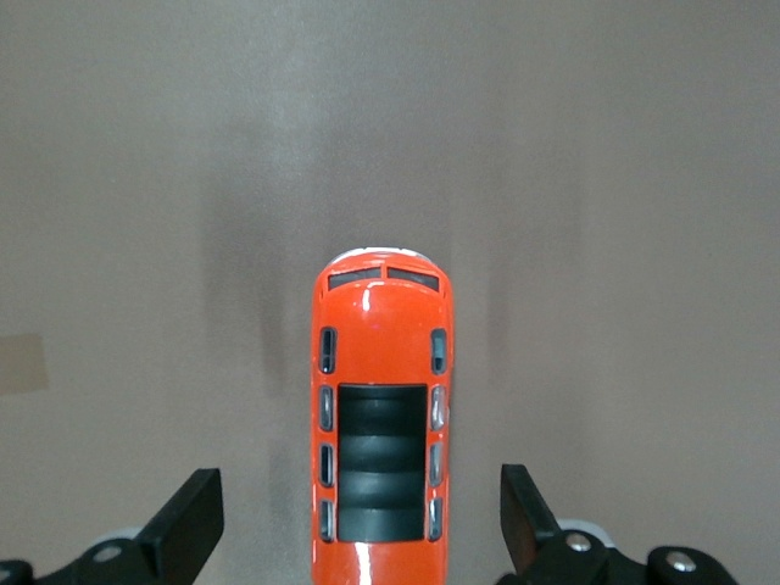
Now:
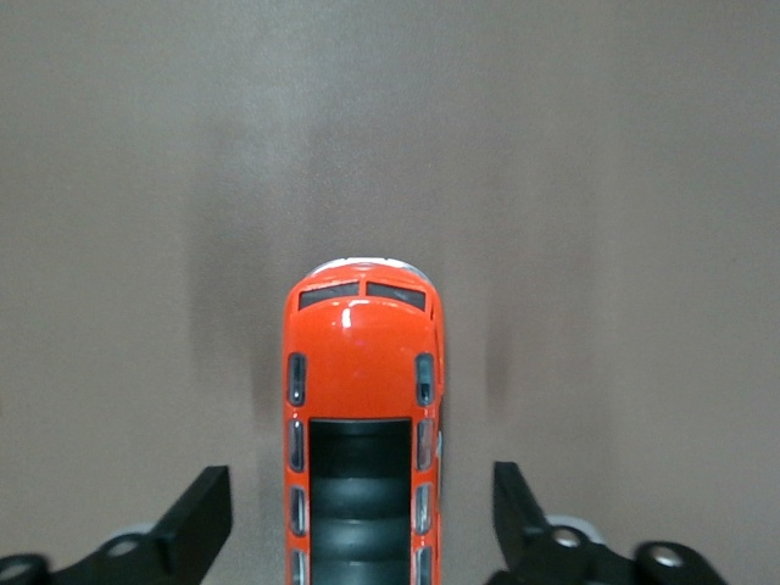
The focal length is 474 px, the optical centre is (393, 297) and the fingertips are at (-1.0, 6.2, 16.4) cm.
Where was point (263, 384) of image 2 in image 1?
[276, 365]
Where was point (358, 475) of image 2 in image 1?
[381, 433]
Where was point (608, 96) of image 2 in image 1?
[600, 106]
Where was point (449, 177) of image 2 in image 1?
[456, 176]
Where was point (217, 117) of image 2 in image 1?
[248, 119]
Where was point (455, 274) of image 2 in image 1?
[461, 264]
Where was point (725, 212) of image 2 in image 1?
[704, 211]
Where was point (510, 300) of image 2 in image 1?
[509, 288]
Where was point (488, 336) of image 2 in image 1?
[489, 320]
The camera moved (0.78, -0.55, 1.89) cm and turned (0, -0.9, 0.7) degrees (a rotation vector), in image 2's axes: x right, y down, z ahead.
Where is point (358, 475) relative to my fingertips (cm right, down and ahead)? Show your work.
In image 1: (381, 433)
Lens distortion: small
With the camera's turn undone = (381, 433) rotated by (0, 0.9, -0.7) degrees = (390, 433)
Parallax in y = 433 − 475 = -42 px
Pixels from centre = 433 − 297 = 136 px
Depth = (focal length × move down − pixels from centre × move ahead) / parallax = (474 × (-0.55) − 136 × 1.89) / (-42) = (-260.7 − 257.04) / (-42) = -517.74 / (-42) = 12.3 cm
Right of the camera = (x − centre x) × depth / focal length = (358 − 393) × 12.3 / 474 = -0.9 cm
Down from the camera = (y − centre y) × depth / focal length = (475 − 297) × 12.3 / 474 = 4.6 cm
Offset = (right, down, depth) − fingertips = (-0.9, 4.6, 12.3) − (-1.0, 6.2, 16.4) = (0.1, -1.6, -4.1) cm
Between the fingers? no
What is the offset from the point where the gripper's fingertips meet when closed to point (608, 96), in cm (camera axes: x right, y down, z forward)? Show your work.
In image 1: (600, 106)
Lens distortion: small
With the camera's turn undone = (600, 106) rotated by (0, 0.9, -0.7) degrees = (607, 102)
Parallax in y = 102 − 96 = 6 px, too small to triangulate
Depth ≈ 17.3 cm
Right of the camera = (x − centre x) × depth / focal length = (608 − 393) × 17.3 / 474 = 7.8 cm
Down from the camera = (y − centre y) × depth / focal length = (96 − 297) × 17.3 / 474 = -7.3 cm
Offset = (right, down, depth) − fingertips = (7.8, -7.3, 17.3) − (-1.0, 6.2, 16.4) = (8.8, -13.5, 0.9) cm
Between the fingers? no
